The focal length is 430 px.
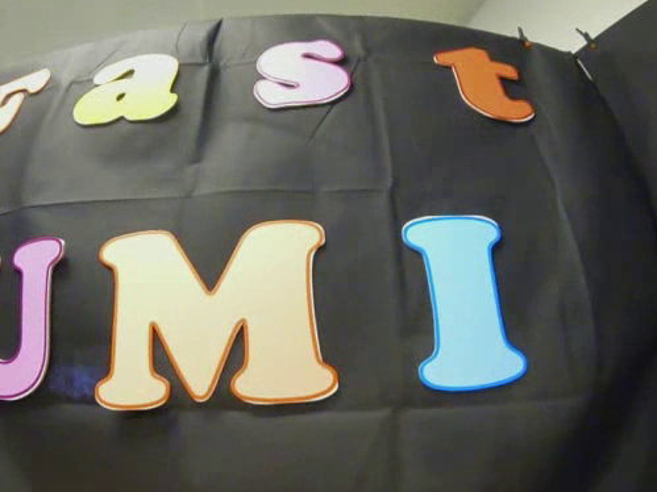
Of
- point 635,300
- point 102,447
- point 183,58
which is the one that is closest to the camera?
point 102,447

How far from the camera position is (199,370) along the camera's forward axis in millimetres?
524

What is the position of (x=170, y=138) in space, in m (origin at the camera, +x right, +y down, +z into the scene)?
(-0.252, -0.221, 0.683)

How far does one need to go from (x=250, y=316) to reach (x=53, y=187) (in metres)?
0.452

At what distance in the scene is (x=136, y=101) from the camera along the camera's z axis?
71.1 centimetres

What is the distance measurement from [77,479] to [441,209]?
70.2 centimetres

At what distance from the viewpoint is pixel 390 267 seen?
23.09 inches

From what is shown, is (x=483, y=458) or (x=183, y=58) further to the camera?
(x=183, y=58)

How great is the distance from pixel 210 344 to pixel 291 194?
26.8 centimetres

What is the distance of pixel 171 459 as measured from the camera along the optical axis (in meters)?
0.478

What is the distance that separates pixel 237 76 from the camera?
2.447 feet

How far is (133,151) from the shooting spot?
26.55 inches

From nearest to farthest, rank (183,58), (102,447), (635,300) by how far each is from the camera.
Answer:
1. (102,447)
2. (635,300)
3. (183,58)

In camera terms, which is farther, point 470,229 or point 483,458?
point 470,229

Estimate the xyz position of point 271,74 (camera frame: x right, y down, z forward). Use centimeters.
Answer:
(-9.3, -37.0, 74.4)

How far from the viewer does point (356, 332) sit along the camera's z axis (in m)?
0.549

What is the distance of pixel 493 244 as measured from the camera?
606 millimetres

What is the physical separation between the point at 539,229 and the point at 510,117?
25.9 cm

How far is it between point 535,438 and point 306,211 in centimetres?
48.5

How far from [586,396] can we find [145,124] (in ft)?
2.834

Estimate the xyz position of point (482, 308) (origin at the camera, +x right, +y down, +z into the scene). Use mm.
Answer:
(211, 86, 564)

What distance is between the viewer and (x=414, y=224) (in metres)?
0.613

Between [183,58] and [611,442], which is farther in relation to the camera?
[183,58]
